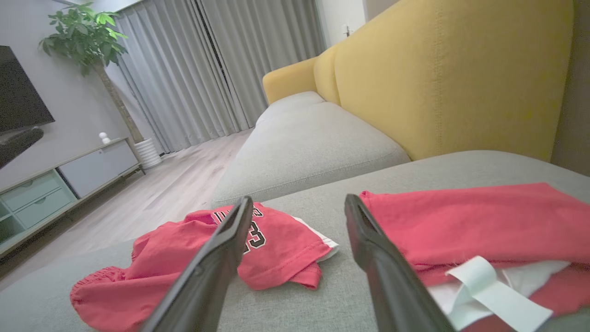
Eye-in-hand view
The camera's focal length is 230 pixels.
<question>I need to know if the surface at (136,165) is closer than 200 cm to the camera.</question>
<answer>no</answer>
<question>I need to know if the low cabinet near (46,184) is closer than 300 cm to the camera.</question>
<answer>yes</answer>
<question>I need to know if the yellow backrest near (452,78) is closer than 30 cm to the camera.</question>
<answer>no</answer>
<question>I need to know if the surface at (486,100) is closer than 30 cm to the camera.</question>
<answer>no</answer>
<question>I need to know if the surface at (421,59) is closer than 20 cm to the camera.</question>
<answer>no</answer>
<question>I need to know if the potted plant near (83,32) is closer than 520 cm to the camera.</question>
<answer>yes</answer>
